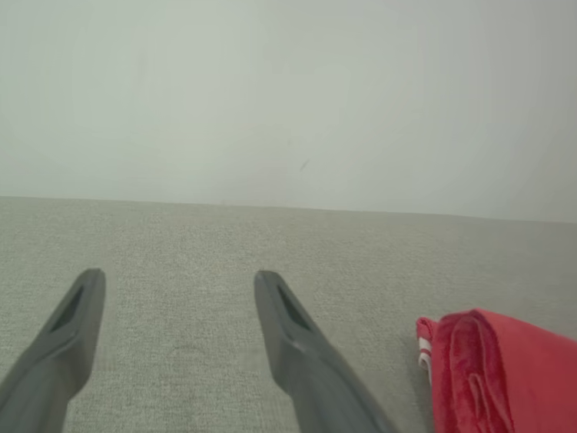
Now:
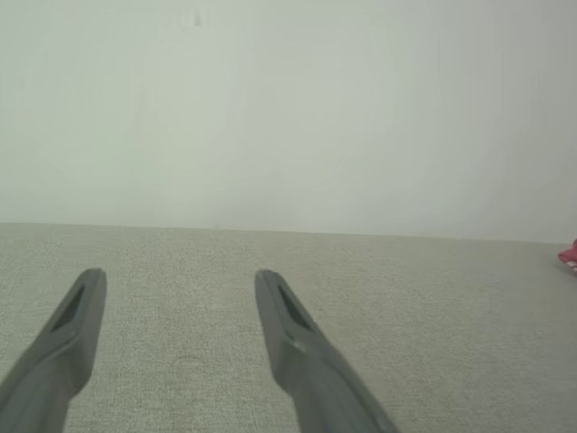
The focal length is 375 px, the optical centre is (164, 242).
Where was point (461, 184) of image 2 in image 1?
[486, 159]
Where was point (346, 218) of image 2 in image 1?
[361, 195]
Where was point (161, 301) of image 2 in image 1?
[159, 283]
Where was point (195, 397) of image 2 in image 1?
[193, 393]
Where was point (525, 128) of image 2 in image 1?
[559, 98]
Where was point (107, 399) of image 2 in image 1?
[93, 395]
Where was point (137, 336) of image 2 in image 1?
[130, 322]
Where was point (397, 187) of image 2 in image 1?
[417, 161]
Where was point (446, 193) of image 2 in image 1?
[470, 169]
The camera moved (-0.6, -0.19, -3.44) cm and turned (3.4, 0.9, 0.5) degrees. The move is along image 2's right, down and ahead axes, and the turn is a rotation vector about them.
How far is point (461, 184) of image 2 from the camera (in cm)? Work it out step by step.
Same point in image 1: (486, 159)
Lens distortion: too large to triangulate
Estimated depth ≈ 65.1 cm
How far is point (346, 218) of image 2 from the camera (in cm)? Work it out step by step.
Same point in image 1: (361, 195)
Lens distortion: small
With the camera's turn undone = (361, 195) rotated by (-3.4, -0.9, -0.5) degrees = (352, 216)
Disparity in x = 352 − 346 = 6 px, too small to triangulate
Estimated depth ≈ 67.4 cm
